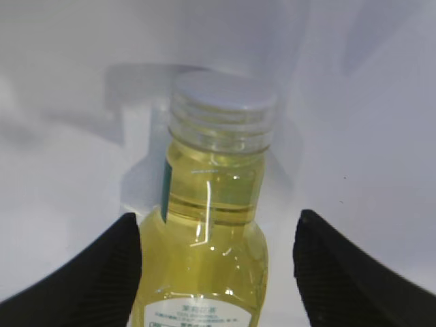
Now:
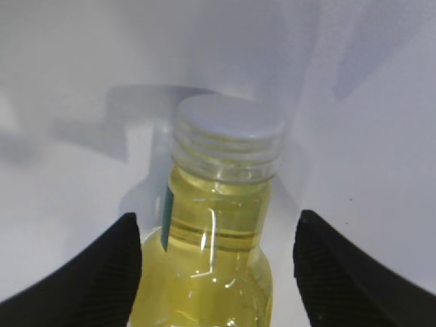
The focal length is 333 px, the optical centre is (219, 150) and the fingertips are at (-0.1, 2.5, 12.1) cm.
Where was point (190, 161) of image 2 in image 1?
[186, 133]
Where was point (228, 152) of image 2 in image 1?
[222, 123]
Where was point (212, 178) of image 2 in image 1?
[208, 149]
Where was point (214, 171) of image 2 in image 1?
[210, 142]
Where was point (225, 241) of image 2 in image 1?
[222, 214]
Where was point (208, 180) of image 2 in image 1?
[204, 151]
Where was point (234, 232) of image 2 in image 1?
[229, 206]
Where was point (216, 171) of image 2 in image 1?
[212, 142]
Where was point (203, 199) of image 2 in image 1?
[199, 171]
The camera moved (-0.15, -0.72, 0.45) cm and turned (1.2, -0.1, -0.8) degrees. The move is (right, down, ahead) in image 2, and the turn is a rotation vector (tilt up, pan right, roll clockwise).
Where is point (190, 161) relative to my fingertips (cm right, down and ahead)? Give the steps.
Match in image 1: (186, 133)
Lens distortion: small
Corrected for the turn = (186, 133) rotated by (-1.2, 0.1, 0.8) degrees = (187, 140)
Parallax in y = 140 − 161 = -21 px
Pixels from centre = 140 − 150 = -10 px
Depth = (focal length × move down − pixels from centre × move ahead) / parallax = (333 × (-0.72) − (-10) × 0.45) / (-21) = (-239.76 − (-4.5)) / (-21) = -235.26 / (-21) = 11.2 cm
Right of the camera = (x − centre x) × depth / focal length = (190 − 219) × 11.2 / 333 = -1.0 cm
Down from the camera = (y − centre y) × depth / focal length = (161 − 150) × 11.2 / 333 = 0.4 cm
From the fingertips = (right, down, depth) − fingertips = (-1.0, 0.4, 11.2) − (-0.1, 2.5, 12.1) = (-0.9, -2.1, -0.9) cm
Would closing now pinch that exact spot? no
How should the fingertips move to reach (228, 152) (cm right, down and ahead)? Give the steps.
Match in image 1: (222, 123)
Lens distortion: small
Corrected for the turn = (222, 123) rotated by (-1.2, 0.1, 0.8) degrees = (223, 130)
Parallax in y = 130 − 152 = -22 px
Pixels from centre = 130 − 150 = -20 px
Depth = (focal length × move down − pixels from centre × move ahead) / parallax = (333 × (-0.72) − (-20) × 0.45) / (-22) = (-239.76 − (-9)) / (-22) = -230.76 / (-22) = 10.5 cm
Right of the camera = (x − centre x) × depth / focal length = (228 − 219) × 10.5 / 333 = 0.3 cm
Down from the camera = (y − centre y) × depth / focal length = (152 − 150) × 10.5 / 333 = 0.1 cm
From the fingertips = (right, down, depth) − fingertips = (0.3, 0.1, 10.5) − (-0.1, 2.5, 12.1) = (0.4, -2.4, -1.6) cm
Would closing now pinch that exact spot? no
